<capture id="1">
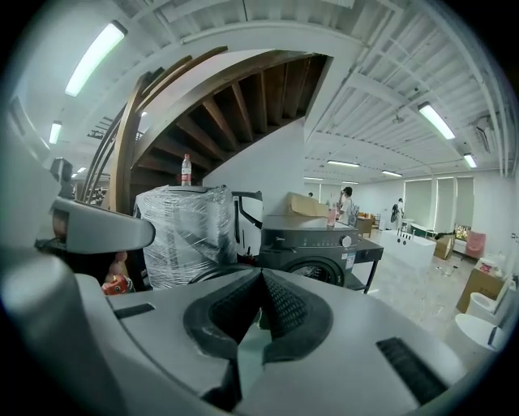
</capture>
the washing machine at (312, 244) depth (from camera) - 2ft
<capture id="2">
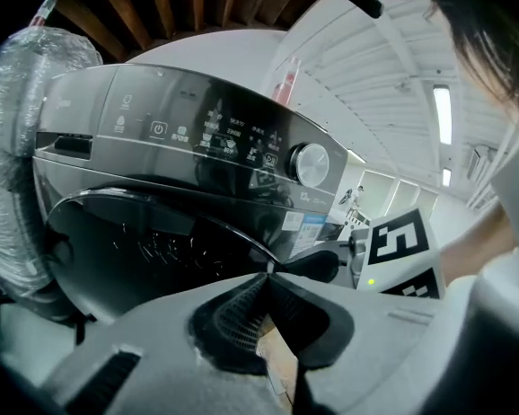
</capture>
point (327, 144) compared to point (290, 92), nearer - point (327, 144)
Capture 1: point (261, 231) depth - 2ft
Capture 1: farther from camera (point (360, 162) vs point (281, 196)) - point (360, 162)
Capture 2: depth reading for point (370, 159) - 14ft
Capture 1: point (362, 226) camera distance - 13ft
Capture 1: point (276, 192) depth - 7ft
